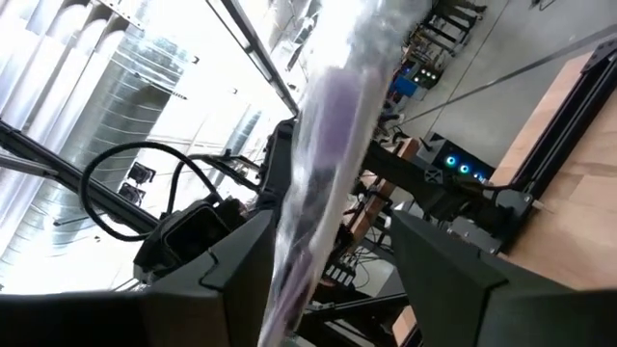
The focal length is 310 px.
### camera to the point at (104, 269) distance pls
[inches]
132.2 in

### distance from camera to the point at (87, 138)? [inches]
85.5 in

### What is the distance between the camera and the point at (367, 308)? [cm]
58.2 cm

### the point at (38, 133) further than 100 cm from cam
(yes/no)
yes

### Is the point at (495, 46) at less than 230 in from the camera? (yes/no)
yes

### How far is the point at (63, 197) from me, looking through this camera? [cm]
233.0 cm

